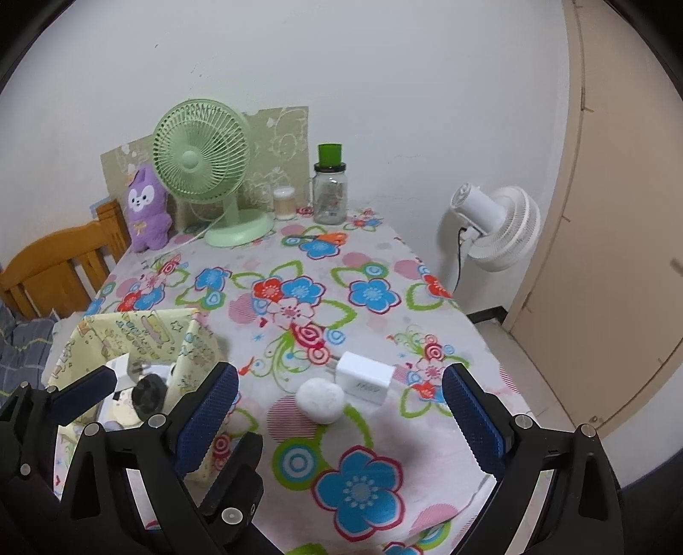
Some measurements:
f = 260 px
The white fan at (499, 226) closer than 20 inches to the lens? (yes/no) No
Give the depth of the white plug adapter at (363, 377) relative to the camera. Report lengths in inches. 9.7
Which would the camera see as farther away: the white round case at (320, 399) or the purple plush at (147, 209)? purple plush
